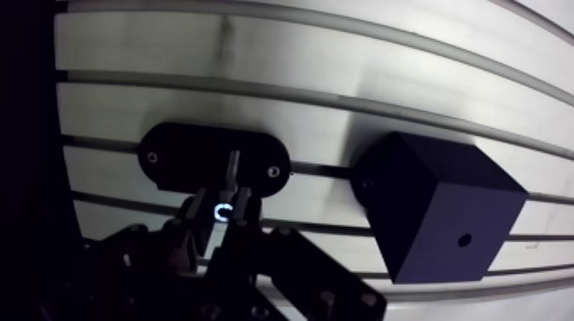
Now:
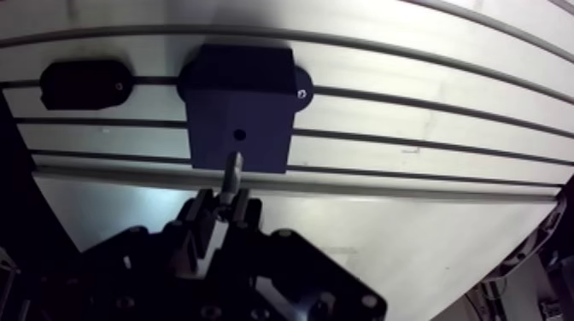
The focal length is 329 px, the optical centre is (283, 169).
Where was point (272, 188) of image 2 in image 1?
[407, 300]
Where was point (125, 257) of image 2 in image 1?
on the gripper
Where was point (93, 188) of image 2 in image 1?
hidden
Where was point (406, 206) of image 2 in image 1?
[515, 302]
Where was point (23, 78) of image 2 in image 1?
[104, 135]
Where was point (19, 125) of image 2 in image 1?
[75, 202]
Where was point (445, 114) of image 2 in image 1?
[564, 207]
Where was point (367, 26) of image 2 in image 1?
[533, 123]
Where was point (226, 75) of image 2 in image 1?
[455, 169]
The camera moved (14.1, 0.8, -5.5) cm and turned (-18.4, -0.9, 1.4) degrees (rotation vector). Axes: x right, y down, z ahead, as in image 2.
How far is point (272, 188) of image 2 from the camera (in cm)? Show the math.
In image 1: (407, 300)
Lens distortion: too large to triangulate
Depth ≈ 36.8 cm
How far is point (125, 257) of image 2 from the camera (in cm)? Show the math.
In image 1: it moves with the camera, so can't triangulate
Depth ≈ 11.4 cm
